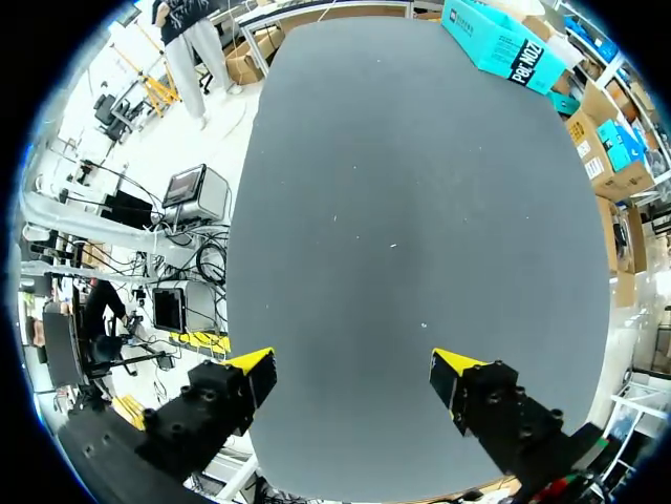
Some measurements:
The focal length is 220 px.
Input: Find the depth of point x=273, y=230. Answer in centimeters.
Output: Approximately 26.5 centimeters.
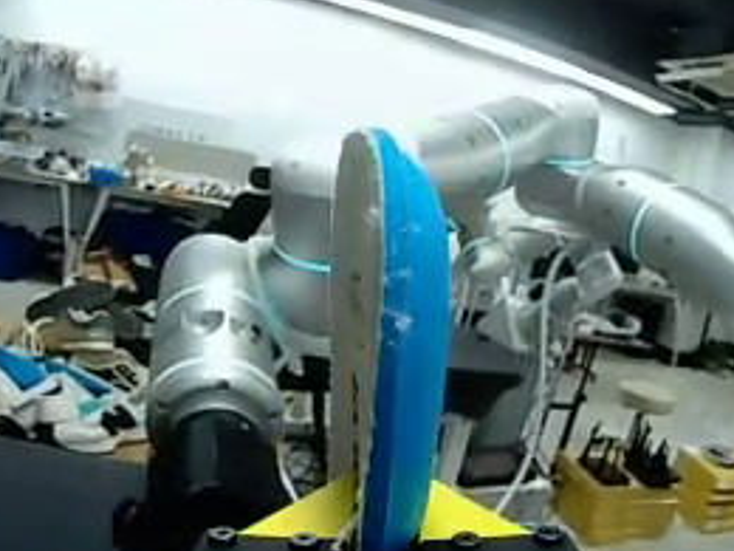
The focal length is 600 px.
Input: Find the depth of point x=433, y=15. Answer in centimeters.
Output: Approximately 451.1 centimeters.
